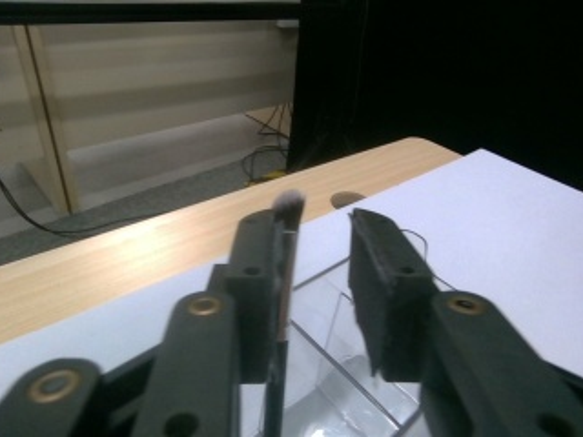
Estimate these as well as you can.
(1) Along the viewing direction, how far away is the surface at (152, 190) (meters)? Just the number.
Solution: 1.607
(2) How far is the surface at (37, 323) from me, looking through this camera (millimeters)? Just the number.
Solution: 262
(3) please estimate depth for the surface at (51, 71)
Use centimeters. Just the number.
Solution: 110.4
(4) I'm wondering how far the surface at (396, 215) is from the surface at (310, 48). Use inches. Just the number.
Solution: 38.4
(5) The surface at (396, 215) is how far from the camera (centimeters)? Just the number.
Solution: 39.2
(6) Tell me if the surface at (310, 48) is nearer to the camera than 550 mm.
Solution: No.
